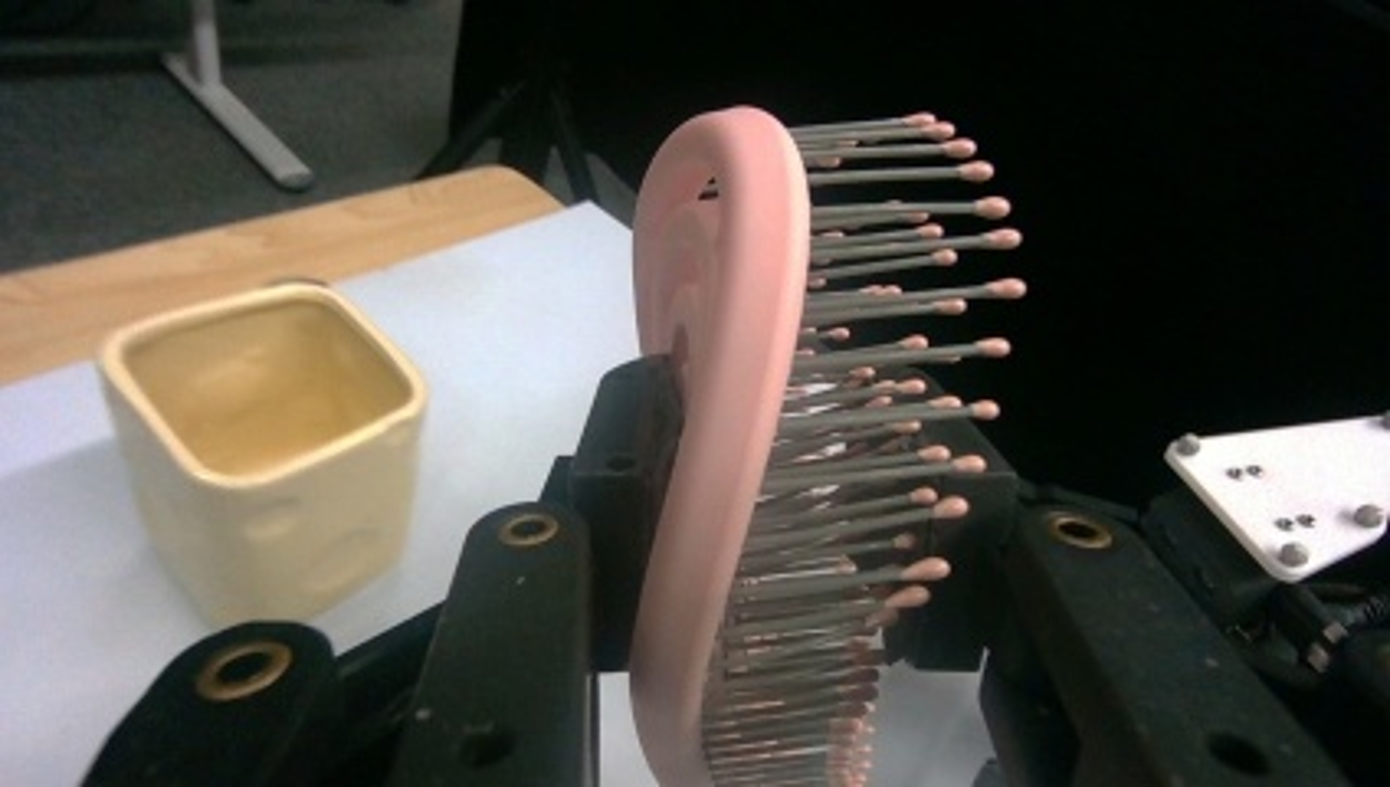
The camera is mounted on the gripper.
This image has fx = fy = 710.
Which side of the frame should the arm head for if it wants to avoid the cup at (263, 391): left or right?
right
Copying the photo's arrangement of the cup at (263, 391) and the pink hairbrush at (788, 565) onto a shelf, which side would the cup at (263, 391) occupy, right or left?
left
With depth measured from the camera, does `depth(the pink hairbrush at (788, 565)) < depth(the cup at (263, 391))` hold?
yes
